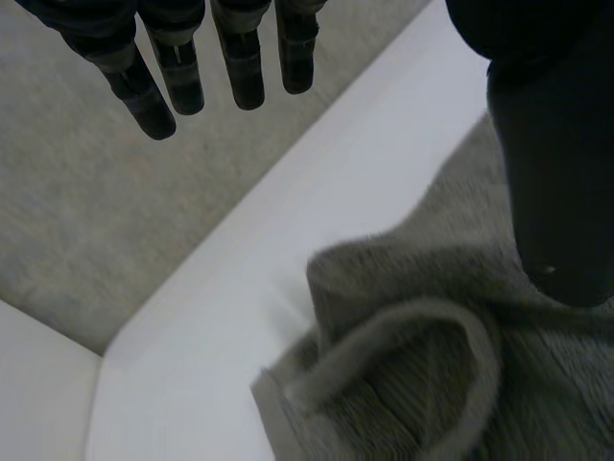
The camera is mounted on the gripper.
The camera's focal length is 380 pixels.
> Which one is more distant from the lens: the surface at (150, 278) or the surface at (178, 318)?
Looks like the surface at (150, 278).
